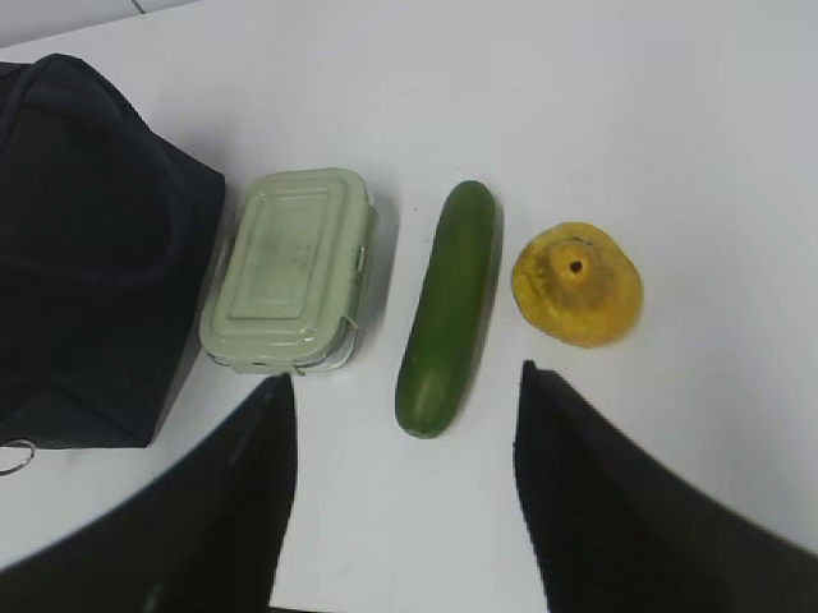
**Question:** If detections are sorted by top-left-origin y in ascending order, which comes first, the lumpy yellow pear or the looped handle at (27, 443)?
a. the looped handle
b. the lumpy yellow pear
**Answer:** b

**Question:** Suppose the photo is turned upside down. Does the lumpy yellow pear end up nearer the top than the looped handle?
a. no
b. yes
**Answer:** a

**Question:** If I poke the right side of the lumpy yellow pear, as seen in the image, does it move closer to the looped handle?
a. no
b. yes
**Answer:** b

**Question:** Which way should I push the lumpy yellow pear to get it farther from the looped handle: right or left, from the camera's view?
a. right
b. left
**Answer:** a

